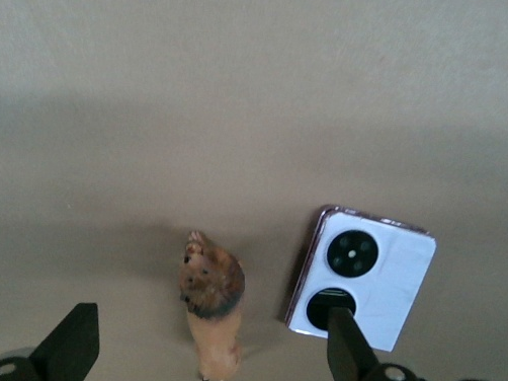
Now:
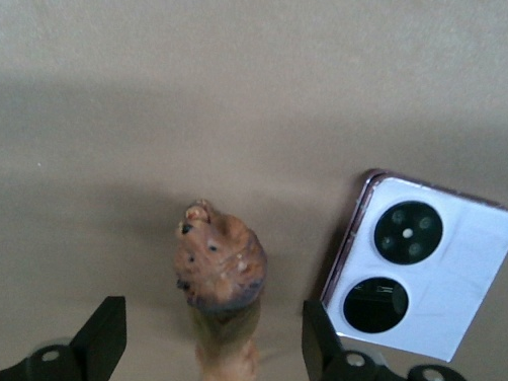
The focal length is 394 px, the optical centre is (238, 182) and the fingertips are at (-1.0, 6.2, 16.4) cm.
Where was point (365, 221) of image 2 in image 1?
[320, 245]
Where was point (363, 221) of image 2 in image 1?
[319, 245]
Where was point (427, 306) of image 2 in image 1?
[370, 309]
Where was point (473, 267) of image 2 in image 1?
[403, 278]
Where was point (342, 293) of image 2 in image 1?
[305, 300]
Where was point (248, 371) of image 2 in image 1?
[233, 361]
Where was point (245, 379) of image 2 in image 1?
[231, 367]
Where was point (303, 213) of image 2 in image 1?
[274, 238]
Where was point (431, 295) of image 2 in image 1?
[373, 300]
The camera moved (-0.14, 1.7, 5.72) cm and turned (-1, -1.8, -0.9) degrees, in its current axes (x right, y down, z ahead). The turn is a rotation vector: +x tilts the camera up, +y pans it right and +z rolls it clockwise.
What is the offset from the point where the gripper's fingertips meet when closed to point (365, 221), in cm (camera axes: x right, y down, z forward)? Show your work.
In image 1: (320, 245)
Lens distortion: small
Without the rotation = (320, 245) rotated by (1, 1.8, 0.9) degrees = (332, 240)
Parallax in x = 332 - 365 = -33 px
Pixels from centre = 332 - 238 = 94 px
Depth = (focal length * move right - pixels from centre * move ahead) / parallax = (394 * (-0.14) - 94 * 5.72) / (-33) = (-55.16 - 537.68) / (-33) = -592.84 / (-33) = 18.0 cm
Right of the camera = (x - centre x) * depth / focal length = (365 - 238) * 18.0 / 394 = 5.8 cm
Down from the camera = (y - centre y) * depth / focal length = (221 - 182) * 18.0 / 394 = 1.8 cm
Offset = (right, down, depth) - fingertips = (5.8, 1.8, 18.0) - (-1.0, 6.2, 16.4) = (6.8, -4.4, 1.6) cm
Between the fingers? no
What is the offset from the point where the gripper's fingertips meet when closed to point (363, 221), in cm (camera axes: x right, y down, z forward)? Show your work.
In image 1: (319, 245)
Lens distortion: small
Without the rotation = (319, 245) rotated by (1, 1.8, 0.9) degrees = (331, 240)
Parallax in x = 331 - 363 = -32 px
Pixels from centre = 331 - 238 = 93 px
Depth = (focal length * move right - pixels from centre * move ahead) / parallax = (394 * (-0.14) - 93 * 5.72) / (-32) = (-55.16 - 531.96) / (-32) = -587.12 / (-32) = 18.3 cm
Right of the camera = (x - centre x) * depth / focal length = (363 - 238) * 18.3 / 394 = 5.8 cm
Down from the camera = (y - centre y) * depth / focal length = (221 - 182) * 18.3 / 394 = 1.8 cm
Offset = (right, down, depth) - fingertips = (5.8, 1.8, 18.3) - (-1.0, 6.2, 16.4) = (6.8, -4.4, 1.9) cm
Between the fingers? no
